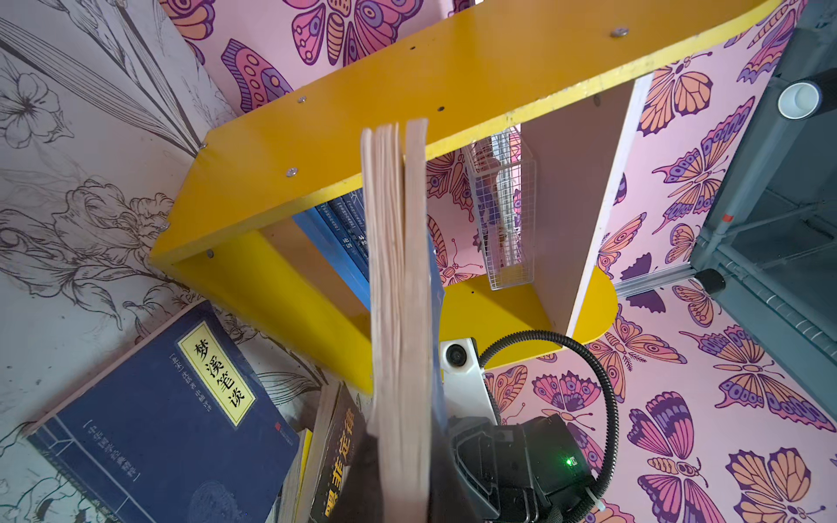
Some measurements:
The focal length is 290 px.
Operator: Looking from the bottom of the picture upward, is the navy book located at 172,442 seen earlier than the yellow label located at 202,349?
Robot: yes
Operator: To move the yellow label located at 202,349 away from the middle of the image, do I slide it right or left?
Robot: left
